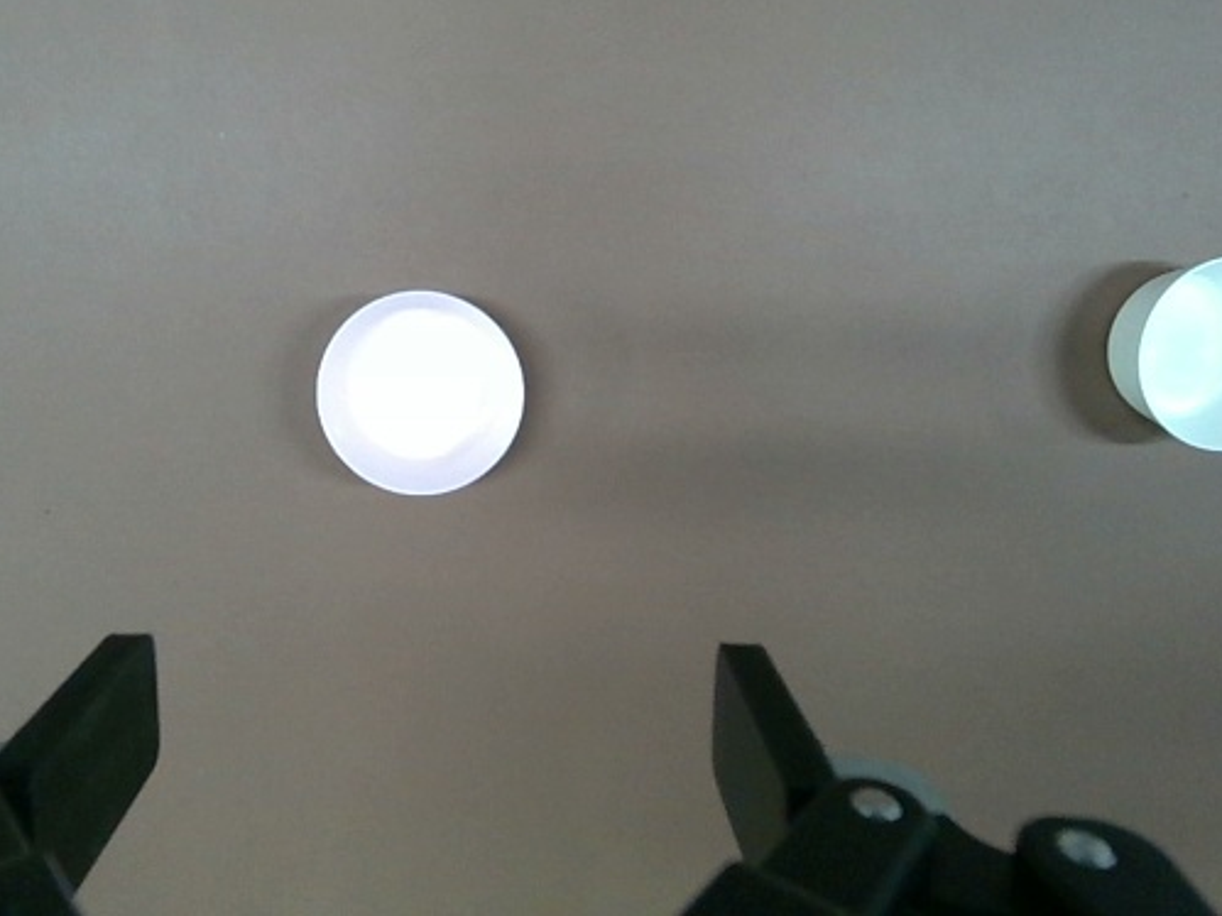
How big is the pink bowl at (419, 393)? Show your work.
True span ≈ 12.4 cm
Edges: (317, 393), (525, 393)
Span in the image = 525 - 317 = 208 px
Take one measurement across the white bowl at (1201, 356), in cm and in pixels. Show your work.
True span ≈ 10.7 cm
Edges: (1188, 268), (1188, 444)
Span in the image = 444 - 268 = 176 px
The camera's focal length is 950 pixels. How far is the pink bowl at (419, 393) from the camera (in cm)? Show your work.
Depth = focal length × true span / span in the image = 950 × 12.4 / 208 = 56.6 cm
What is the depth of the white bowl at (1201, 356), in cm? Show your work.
Depth = focal length × true span / span in the image = 950 × 10.7 / 176 = 57.8 cm
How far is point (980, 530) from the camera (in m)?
0.612
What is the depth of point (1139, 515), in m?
0.614
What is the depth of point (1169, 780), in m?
0.626
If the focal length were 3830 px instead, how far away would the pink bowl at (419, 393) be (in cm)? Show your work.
Depth = focal length × true span / span in the image = 3830 × 12.4 / 208 = 228.3 cm
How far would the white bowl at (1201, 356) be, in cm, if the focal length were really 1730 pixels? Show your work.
Depth = focal length × true span / span in the image = 1730 × 10.7 / 176 = 105.2 cm
